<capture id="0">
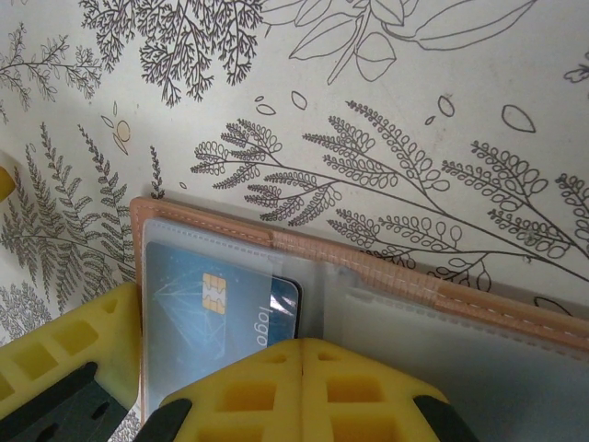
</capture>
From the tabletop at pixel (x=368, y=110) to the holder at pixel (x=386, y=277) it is 1.5 inches.
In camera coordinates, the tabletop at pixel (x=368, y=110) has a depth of 3.2 inches.
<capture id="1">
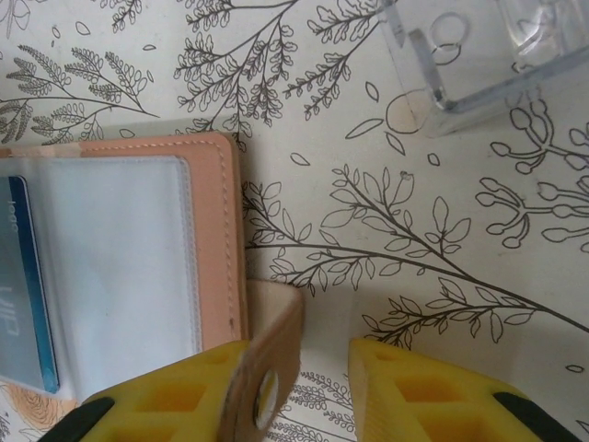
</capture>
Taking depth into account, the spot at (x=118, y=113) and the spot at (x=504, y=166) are 4.4 inches apart.
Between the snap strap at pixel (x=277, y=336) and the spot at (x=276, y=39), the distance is 2.8 inches.
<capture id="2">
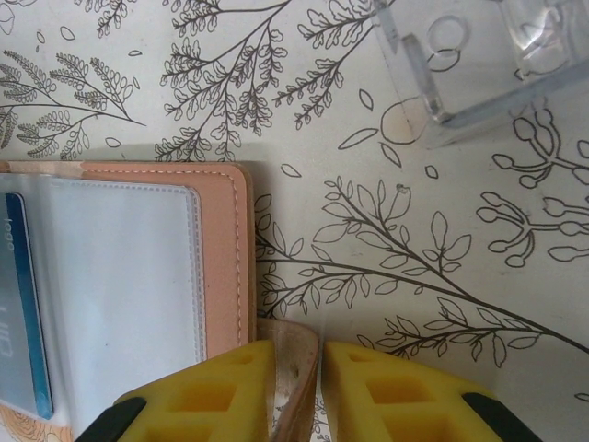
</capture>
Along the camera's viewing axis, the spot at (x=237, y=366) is 3.0 inches out.
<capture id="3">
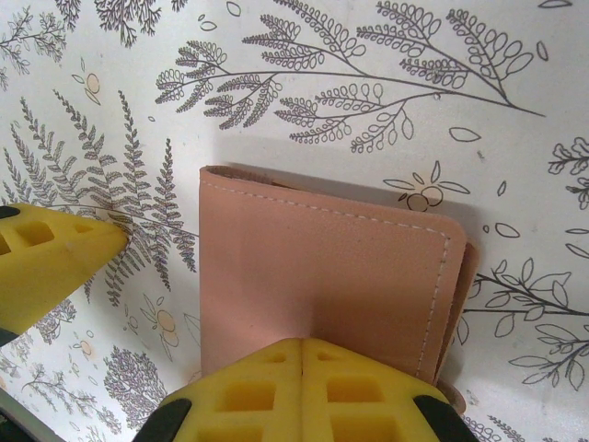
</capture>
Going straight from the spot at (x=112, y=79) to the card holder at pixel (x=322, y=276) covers 4.2 inches.
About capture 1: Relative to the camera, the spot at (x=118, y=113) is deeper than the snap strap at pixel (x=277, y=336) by 1.3 inches.
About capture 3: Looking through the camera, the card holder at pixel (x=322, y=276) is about 3.6 inches away.
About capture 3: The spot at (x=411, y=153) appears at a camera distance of 3.4 inches.
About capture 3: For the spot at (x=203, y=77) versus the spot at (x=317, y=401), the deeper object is the spot at (x=203, y=77).
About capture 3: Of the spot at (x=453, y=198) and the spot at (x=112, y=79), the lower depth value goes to the spot at (x=453, y=198).
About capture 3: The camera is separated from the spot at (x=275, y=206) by 3.7 inches.
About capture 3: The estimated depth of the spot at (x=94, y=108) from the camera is 5.5 inches.
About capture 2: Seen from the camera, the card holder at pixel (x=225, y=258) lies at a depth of 3.5 inches.
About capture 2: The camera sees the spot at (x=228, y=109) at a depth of 3.6 inches.
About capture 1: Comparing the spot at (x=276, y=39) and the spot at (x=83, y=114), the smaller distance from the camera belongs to the spot at (x=276, y=39).
